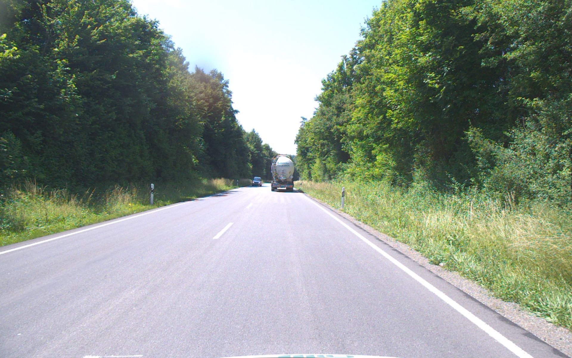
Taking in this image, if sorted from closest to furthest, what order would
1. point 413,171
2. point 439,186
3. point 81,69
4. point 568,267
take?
point 568,267, point 439,186, point 413,171, point 81,69

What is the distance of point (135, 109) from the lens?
108 feet

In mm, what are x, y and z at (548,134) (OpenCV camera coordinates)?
(7423, -1145, 13878)

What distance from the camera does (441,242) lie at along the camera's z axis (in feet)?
36.4

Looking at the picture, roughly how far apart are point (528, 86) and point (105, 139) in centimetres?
2283

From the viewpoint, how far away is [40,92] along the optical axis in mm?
22538

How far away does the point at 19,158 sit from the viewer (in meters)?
19.5

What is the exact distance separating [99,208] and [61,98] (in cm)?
577

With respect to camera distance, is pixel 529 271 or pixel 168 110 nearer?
pixel 529 271

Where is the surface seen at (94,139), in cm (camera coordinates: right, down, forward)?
(-1171, -208, 2870)

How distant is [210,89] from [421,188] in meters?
61.0

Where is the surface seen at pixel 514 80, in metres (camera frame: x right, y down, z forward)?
(7.43, -3.00, 15.95)

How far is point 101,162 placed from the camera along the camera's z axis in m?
28.3

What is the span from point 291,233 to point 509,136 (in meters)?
8.55

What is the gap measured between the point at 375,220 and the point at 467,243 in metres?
7.07

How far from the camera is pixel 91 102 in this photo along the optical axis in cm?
2798

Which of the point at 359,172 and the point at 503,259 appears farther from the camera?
the point at 359,172

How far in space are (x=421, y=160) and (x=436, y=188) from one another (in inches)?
145

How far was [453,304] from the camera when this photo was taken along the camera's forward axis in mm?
5944

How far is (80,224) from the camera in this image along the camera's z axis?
1439cm

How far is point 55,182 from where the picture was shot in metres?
22.7

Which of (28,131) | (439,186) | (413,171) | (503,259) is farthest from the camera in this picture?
(413,171)

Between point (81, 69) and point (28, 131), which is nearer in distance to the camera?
point (28, 131)
